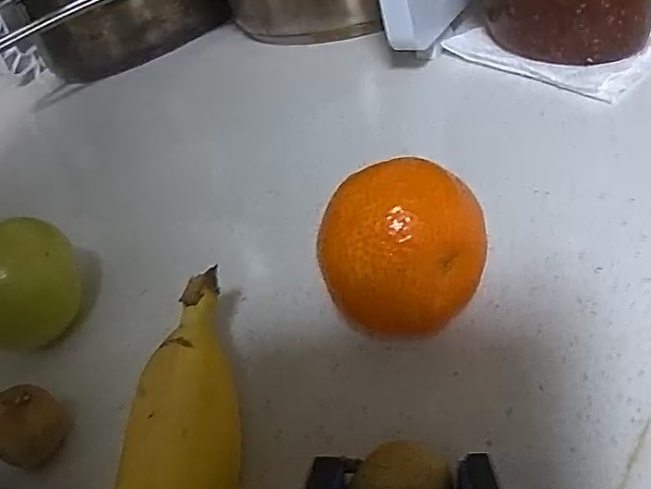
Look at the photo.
Q1. Estimate the camera's range to the orange. In m, please.
A1. approx. 0.133 m

Q2. Quick check: width of the orange (m)?
A2. approx. 0.043 m

